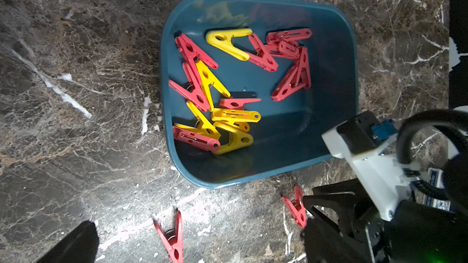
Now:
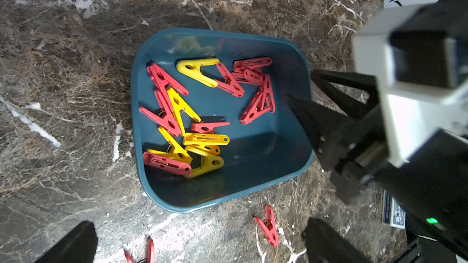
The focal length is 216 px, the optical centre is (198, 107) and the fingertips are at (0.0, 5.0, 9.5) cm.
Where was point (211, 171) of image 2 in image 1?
[240, 148]
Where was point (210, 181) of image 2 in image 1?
[239, 159]
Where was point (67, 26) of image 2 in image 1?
out of view
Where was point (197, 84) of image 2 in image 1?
[227, 57]
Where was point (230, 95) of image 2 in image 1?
[262, 69]
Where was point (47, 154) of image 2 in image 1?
[79, 125]
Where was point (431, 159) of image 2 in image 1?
out of view
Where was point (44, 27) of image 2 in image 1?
out of view
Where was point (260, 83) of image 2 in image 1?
[296, 56]
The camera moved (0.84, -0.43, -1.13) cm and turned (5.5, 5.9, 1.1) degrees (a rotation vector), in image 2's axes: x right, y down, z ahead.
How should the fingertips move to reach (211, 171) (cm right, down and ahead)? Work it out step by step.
Same point in image 1: (240, 148)
Lens distortion: small
Corrected for the turn = (240, 148) rotated by (-5.5, -5.9, -1.1) degrees = (219, 169)
Disparity in x = 219 − 211 = 8 px, too small to triangulate
Depth ≈ 27.5 cm
Right of the camera ≈ 1.8 cm
Down from the camera ≈ 7.7 cm
From the fingertips = (right, down, depth) − fingertips = (1.8, 7.7, 27.5) − (0.0, 5.0, 9.5) = (1.8, 2.7, 18.0) cm
Would closing now pinch that exact spot? no
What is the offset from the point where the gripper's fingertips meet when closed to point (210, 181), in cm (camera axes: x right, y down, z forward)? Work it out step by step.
Same point in image 1: (239, 159)
Lens distortion: small
Corrected for the turn = (239, 159) rotated by (-5.5, -5.9, -1.1) degrees = (218, 180)
Disparity in x = 218 − 210 = 8 px, too small to triangulate
Depth ≈ 25.0 cm
Right of the camera ≈ 1.5 cm
Down from the camera ≈ 8.1 cm
From the fingertips = (right, down, depth) − fingertips = (1.5, 8.1, 25.0) − (0.0, 5.0, 9.5) = (1.5, 3.1, 15.5) cm
Would closing now pinch that exact spot? no
